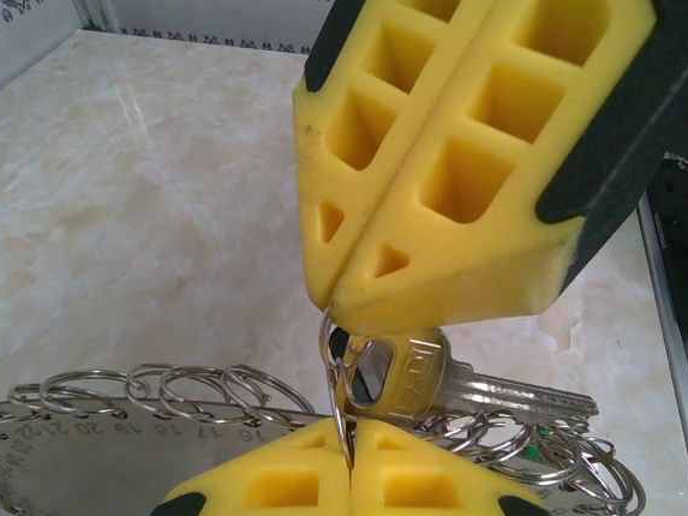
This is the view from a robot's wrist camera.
The spot at (453, 316) is at a depth of 7.8 centimeters.
The estimated depth of the spot at (280, 204) from the camera is 42.9 centimeters.
Measured in 3D, the distance from the spot at (133, 439) to the spot at (217, 429) is 2.1 centimeters.
